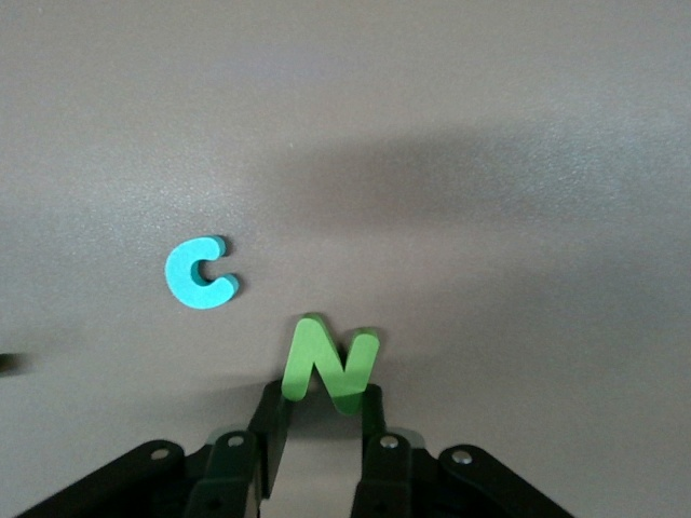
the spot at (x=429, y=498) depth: 10.7 centimetres
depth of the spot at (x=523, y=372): 15.6 centimetres
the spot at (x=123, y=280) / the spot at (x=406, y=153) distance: 11.0 centimetres
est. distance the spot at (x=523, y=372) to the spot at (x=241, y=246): 11.4 centimetres
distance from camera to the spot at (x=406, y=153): 14.4 centimetres
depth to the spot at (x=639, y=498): 16.5 centimetres
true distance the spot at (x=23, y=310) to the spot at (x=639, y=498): 24.6 centimetres
